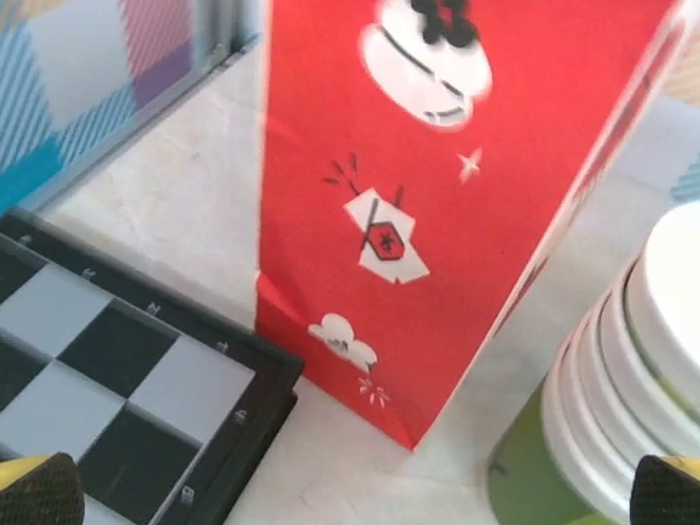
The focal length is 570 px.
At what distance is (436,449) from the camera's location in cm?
29.8

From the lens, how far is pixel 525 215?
0.560 feet

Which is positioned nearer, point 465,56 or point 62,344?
point 465,56

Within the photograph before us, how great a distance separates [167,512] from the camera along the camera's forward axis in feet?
0.717

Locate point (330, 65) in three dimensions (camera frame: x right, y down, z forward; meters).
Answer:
(-0.006, -0.062, 0.179)

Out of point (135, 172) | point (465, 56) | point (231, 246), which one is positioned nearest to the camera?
point (465, 56)

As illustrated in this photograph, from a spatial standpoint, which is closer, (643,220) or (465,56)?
(465,56)

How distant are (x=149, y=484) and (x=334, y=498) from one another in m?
0.092

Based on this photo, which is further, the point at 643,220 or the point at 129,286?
the point at 643,220

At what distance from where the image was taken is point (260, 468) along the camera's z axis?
27.6cm

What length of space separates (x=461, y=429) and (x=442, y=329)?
0.367 feet

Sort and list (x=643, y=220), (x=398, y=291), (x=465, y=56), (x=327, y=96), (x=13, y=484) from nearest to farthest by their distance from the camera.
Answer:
(x=13, y=484) → (x=465, y=56) → (x=327, y=96) → (x=398, y=291) → (x=643, y=220)

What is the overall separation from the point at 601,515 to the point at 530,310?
0.622 ft

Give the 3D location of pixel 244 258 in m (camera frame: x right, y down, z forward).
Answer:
(-0.067, -0.002, 0.358)

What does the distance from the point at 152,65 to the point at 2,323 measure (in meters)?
0.312

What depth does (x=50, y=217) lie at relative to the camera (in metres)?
0.353

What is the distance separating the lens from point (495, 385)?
0.330 metres

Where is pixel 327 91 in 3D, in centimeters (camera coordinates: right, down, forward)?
(-0.7, -5.6, 18.6)

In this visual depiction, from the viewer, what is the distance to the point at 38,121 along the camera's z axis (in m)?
0.397

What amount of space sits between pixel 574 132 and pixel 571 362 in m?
0.076

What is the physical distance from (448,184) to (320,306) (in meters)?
0.098

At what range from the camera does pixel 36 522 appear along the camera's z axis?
81mm

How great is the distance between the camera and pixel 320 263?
0.240 m
